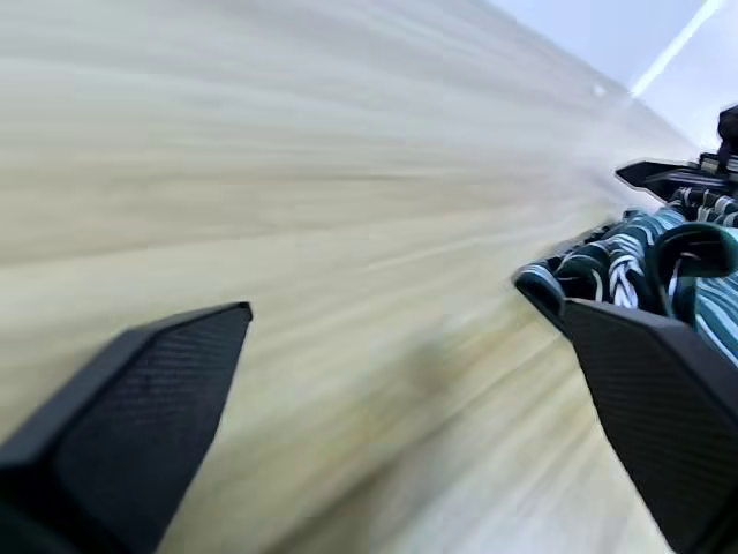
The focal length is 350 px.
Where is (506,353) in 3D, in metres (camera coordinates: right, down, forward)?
(0.059, 0.026, 0.162)

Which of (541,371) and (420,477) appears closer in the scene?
(420,477)

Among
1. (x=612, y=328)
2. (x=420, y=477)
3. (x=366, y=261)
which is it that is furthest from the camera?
(x=366, y=261)

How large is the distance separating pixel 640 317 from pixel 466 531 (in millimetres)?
80

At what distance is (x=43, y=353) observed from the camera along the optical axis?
86mm

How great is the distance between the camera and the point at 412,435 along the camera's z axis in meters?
0.117

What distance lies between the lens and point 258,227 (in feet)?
0.449

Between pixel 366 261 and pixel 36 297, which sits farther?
pixel 366 261

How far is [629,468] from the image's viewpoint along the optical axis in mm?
74

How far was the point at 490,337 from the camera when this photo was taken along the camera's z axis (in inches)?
6.42

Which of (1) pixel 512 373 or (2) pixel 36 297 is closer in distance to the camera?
(2) pixel 36 297

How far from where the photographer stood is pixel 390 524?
9.9 cm

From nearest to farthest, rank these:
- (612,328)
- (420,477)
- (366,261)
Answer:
(612,328), (420,477), (366,261)

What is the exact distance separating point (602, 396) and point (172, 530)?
0.103m

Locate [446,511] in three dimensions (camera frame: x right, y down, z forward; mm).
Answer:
(21, 66, 108)

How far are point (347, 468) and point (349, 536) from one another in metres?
0.017

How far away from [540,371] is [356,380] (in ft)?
0.314

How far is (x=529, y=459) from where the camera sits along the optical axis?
0.132m

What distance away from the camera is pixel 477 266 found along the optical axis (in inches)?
7.62

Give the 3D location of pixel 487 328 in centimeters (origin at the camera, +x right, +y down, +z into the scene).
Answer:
(5.1, 1.5, 16.6)

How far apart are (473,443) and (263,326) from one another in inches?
3.34

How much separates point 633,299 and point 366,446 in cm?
14.7

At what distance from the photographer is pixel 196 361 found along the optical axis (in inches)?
2.96
